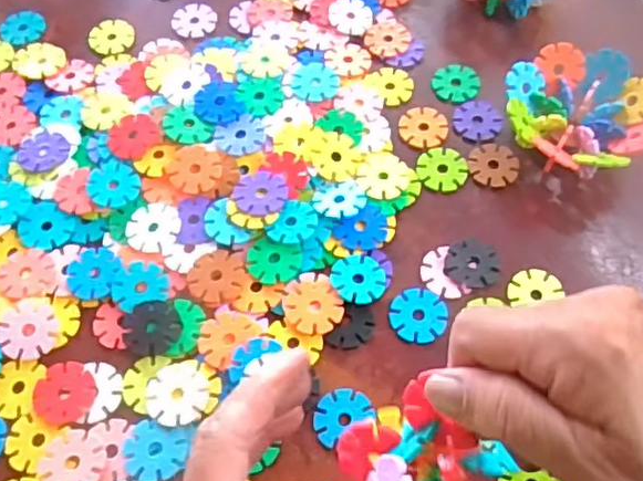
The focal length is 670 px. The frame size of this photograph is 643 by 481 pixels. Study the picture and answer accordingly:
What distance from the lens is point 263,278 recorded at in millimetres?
380

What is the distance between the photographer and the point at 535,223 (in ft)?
1.30

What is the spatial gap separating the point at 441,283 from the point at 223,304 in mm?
124

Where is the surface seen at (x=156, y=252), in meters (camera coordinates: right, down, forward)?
(-0.095, 0.007, 0.391)

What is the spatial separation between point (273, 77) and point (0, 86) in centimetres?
18.5

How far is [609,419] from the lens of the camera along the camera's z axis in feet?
0.60

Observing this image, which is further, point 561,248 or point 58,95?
point 58,95

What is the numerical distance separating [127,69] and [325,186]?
16.5 centimetres

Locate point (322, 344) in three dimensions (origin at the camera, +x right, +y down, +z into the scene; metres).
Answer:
(0.001, 0.057, 0.365)

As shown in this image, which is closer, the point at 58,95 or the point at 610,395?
the point at 610,395

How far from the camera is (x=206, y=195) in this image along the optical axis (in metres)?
0.40

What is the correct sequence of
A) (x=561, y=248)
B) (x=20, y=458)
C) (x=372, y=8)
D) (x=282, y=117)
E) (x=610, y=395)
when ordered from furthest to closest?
(x=372, y=8), (x=282, y=117), (x=561, y=248), (x=20, y=458), (x=610, y=395)

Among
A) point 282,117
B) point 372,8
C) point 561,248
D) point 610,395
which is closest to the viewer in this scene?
point 610,395

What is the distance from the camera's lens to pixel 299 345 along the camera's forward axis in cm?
36.6

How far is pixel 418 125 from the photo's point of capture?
0.43 m

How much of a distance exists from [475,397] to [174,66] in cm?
32.5

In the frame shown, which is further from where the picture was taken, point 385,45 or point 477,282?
point 385,45

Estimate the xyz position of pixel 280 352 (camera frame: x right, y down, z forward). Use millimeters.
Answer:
(-22, 60, 360)

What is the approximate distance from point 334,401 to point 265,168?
147mm

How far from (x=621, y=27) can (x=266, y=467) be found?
1.258 feet

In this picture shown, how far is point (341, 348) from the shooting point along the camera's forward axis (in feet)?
1.20

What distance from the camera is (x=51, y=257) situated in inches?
15.51

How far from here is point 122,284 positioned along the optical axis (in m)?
0.38
